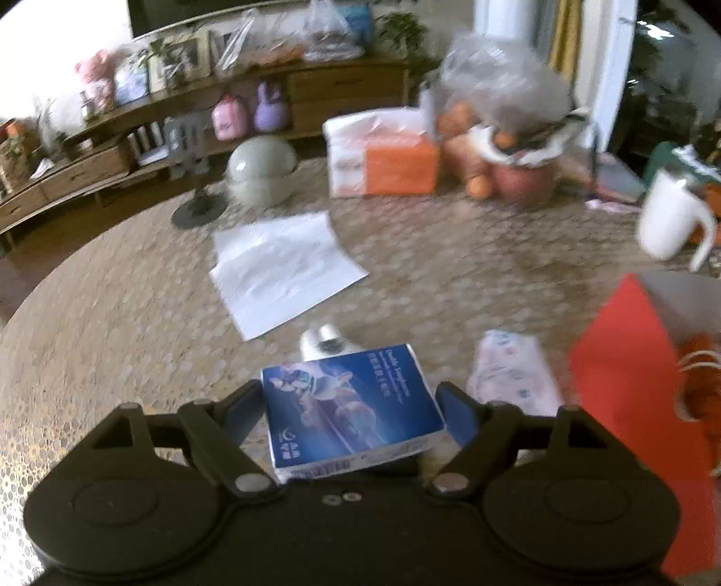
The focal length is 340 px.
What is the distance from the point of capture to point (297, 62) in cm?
120.9

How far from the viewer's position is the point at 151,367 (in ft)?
0.847

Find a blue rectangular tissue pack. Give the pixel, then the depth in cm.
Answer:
[349,404], 13.7 cm

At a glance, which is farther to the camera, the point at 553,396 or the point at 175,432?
the point at 553,396

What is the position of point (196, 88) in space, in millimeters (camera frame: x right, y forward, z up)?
(-684, 1112, 951)

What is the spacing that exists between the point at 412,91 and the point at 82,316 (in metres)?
1.566

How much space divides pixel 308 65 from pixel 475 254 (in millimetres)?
1330

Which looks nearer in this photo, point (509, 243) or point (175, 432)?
point (175, 432)

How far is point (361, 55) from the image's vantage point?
1233 mm

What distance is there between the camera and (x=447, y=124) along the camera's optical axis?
387 millimetres

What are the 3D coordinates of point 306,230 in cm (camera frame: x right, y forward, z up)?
(-5.0, 34.0, 8.0)

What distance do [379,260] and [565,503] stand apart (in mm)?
303

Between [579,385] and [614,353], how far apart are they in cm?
5.8

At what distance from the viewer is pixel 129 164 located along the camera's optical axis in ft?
4.151

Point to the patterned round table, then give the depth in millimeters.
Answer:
(135, 316), 297 millimeters

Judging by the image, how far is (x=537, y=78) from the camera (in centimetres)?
25.9

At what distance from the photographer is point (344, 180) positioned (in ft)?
1.279

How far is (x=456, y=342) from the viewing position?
272mm

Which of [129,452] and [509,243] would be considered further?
[509,243]
